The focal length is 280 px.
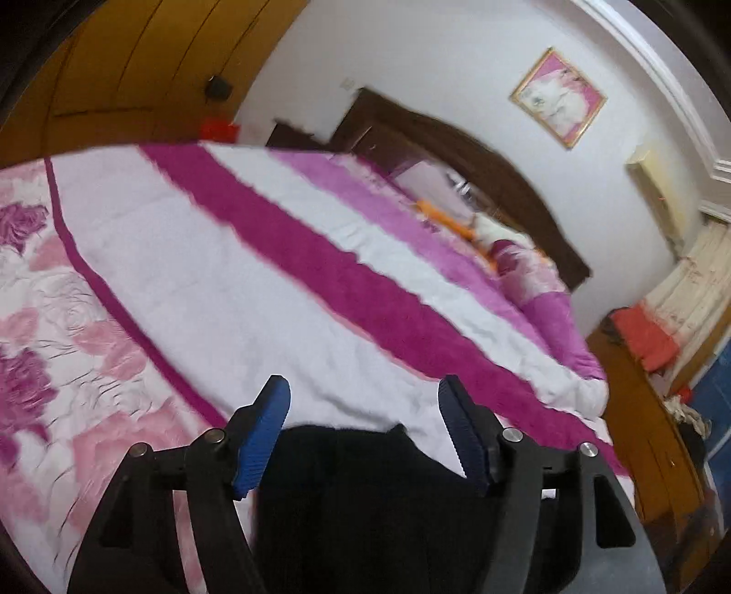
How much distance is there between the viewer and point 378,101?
153.5 cm

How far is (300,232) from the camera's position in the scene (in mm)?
454

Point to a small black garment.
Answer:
(360,498)

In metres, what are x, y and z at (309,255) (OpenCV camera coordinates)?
(-0.084, -0.078, 0.411)

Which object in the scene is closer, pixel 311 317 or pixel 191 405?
pixel 191 405

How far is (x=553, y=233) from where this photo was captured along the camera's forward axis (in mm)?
1625

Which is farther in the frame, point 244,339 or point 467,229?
point 467,229

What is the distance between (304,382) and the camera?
0.234 m

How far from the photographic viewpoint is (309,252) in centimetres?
41.7

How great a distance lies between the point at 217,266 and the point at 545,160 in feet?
6.815

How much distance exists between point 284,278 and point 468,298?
17.28 inches

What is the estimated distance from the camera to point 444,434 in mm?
279

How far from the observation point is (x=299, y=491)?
6.04 inches

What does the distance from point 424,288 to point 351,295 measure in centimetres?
20.9

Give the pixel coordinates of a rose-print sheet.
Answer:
(60,329)

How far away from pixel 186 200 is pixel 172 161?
170 millimetres

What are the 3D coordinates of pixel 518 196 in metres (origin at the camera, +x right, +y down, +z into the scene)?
(1.030, -0.744, 1.592)

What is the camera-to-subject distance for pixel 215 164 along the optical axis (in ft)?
1.574

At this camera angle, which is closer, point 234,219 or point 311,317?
point 311,317
